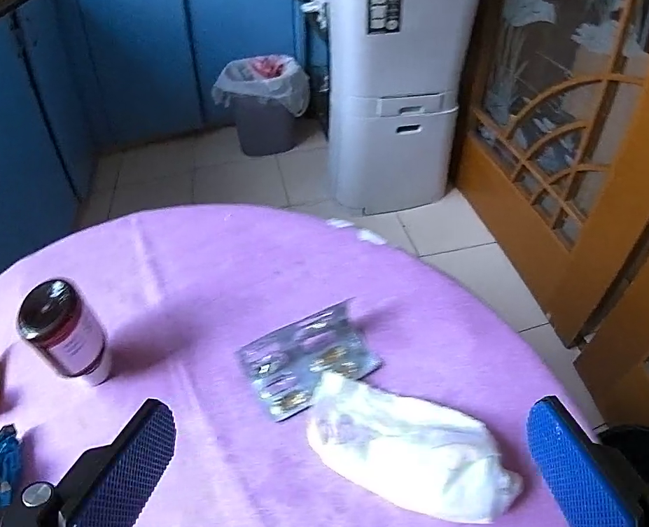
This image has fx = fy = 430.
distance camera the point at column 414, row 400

23 cm

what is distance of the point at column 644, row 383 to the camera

65 cm

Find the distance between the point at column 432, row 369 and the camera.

25 cm

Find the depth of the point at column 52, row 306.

20 cm

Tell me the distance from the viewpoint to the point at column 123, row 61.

129 cm

